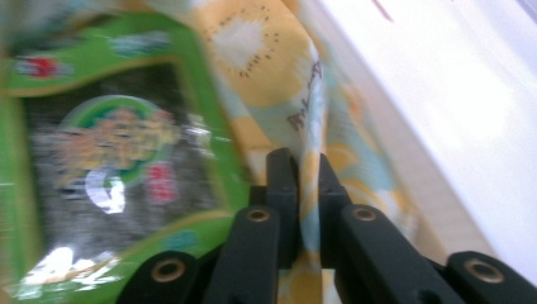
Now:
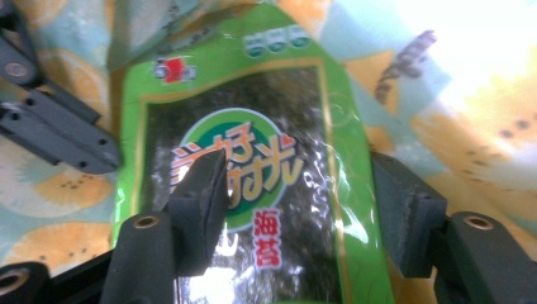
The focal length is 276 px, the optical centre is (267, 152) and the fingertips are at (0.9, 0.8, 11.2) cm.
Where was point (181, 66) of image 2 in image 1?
[53, 64]
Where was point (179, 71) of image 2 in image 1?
[51, 68]
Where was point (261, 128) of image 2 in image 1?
[138, 108]
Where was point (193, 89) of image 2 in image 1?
[67, 83]
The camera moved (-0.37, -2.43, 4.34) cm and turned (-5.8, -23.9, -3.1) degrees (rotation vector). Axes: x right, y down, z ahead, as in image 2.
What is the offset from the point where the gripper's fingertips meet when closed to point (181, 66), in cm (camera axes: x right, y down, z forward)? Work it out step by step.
In image 1: (53, 64)
Lens distortion: small, but the parallax is too slight for a reliable depth
Depth ~ 12.0 cm
Right of the camera = (x - centre x) * depth / focal length = (181 - 267) * 12.0 / 276 = -3.7 cm
Down from the camera = (y - centre y) * depth / focal length = (66 - 152) * 12.0 / 276 = -3.7 cm
From the fingertips = (right, down, depth) - fingertips = (-3.7, -3.7, 12.0) - (0.9, 0.8, 11.2) = (-4.6, -4.5, 0.8) cm
Is that point where the fingertips would close? no
